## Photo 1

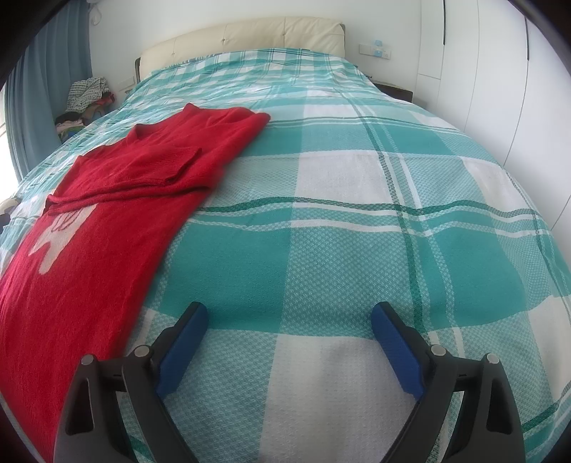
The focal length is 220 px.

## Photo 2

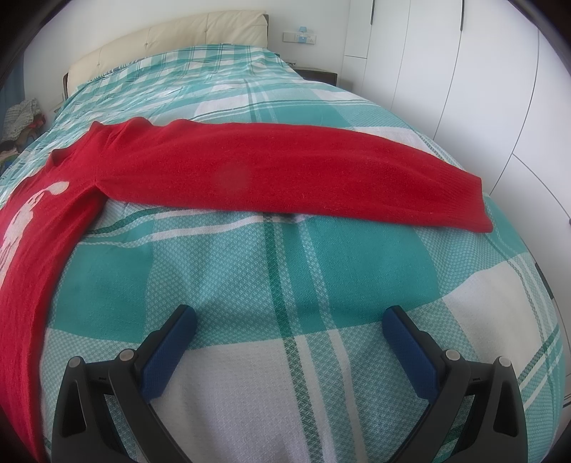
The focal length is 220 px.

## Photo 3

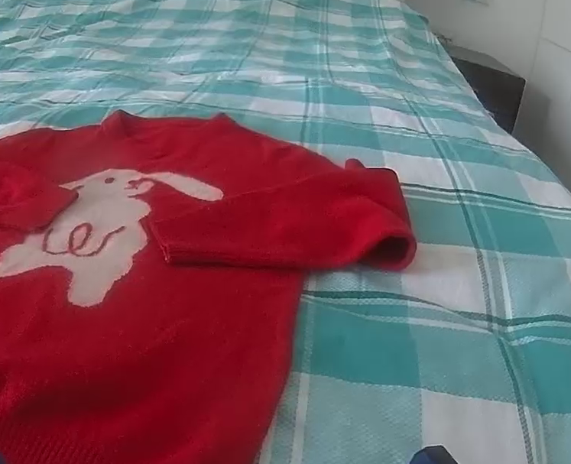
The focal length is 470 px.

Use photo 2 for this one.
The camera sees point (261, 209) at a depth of 13.8 centimetres.
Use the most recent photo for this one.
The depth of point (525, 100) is 191.2 centimetres.
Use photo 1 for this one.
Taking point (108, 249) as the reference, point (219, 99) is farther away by 35.3 centimetres.
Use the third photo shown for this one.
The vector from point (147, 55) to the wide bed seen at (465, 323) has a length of 93.0 centimetres.
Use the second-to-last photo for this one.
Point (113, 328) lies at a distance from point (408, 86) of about 137.6 centimetres.
